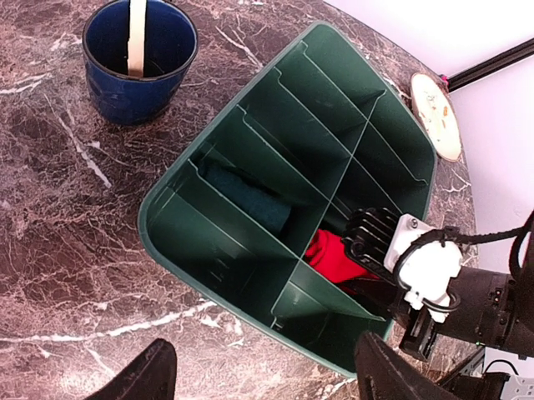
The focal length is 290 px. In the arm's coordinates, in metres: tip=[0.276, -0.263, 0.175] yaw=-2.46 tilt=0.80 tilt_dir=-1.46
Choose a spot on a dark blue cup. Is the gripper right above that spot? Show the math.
Dark blue cup: at (127, 100)
Spot straight below the gripper: (172, 300)
Error right in the image ~ -0.055 m
Error up in the image ~ 0.148 m
Image right, in the arm's axes = (cos(yaw), sin(yaw)) = (cos(-2.46), sin(-2.46)) = (-0.777, -0.630)
Image up, in the arm's axes = (-sin(yaw), cos(yaw)) = (0.630, -0.777)
Move = error right * image right + error up * image up = -0.055 * (-0.777, -0.630) + 0.148 * (0.630, -0.777) = (0.136, -0.080) m
Goal = tip + move = (0.276, -0.263) + (0.136, -0.080) = (0.412, -0.343) m
Length of the move = sqrt(0.136**2 + (-0.080)**2) = 0.158 m
Lined up (within 0.02 m)? 0.158 >= 0.02, so no
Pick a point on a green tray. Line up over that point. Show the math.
Green tray: at (321, 132)
Spot straight below the gripper: (172, 300)
Error right in the image ~ 0.122 m
Error up in the image ~ 0.155 m
Image right, in the arm's axes = (cos(yaw), sin(yaw)) = (cos(-2.46), sin(-2.46)) = (-0.777, -0.630)
Image up, in the arm's axes = (-sin(yaw), cos(yaw)) = (0.630, -0.777)
Move = error right * image right + error up * image up = 0.122 * (-0.777, -0.630) + 0.155 * (0.630, -0.777) = (0.003, -0.197) m
Goal = tip + move = (0.276, -0.263) + (0.003, -0.197) = (0.279, -0.460) m
Length of the move = sqrt(0.003**2 + (-0.197)**2) = 0.197 m
Lined up already (within 0.02 m)? 0.197 >= 0.02, so no
